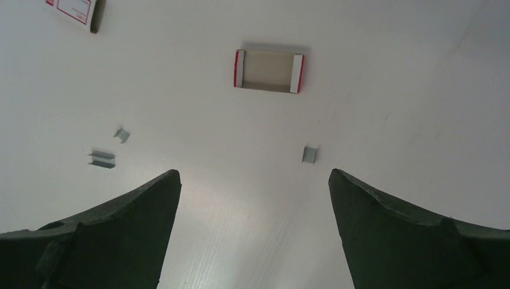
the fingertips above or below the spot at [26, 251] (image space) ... above
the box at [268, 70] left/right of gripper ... right
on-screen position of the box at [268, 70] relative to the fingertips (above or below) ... above
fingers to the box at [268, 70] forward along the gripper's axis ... 0.14 m
